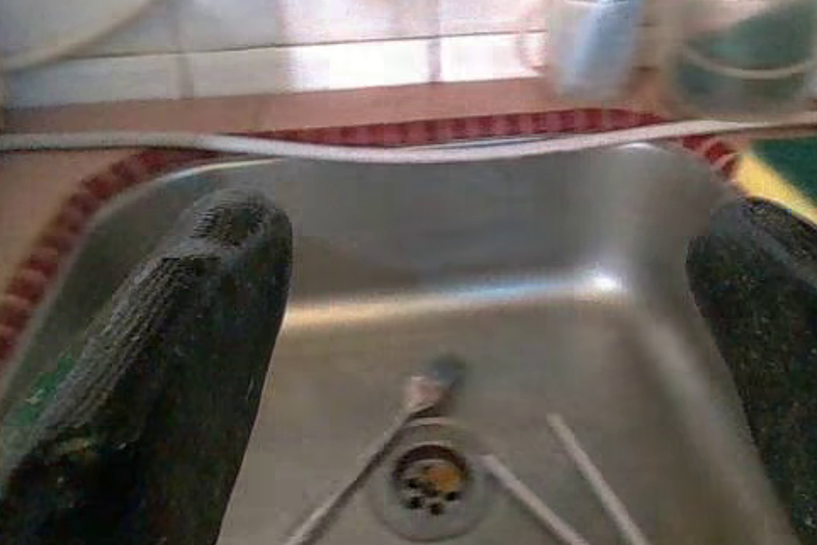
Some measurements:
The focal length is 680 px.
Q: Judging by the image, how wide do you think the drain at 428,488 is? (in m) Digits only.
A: 0.072
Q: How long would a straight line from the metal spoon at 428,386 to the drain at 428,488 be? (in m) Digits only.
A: 0.077
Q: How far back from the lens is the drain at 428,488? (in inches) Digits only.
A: 16.8
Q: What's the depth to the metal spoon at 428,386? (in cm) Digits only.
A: 48.9
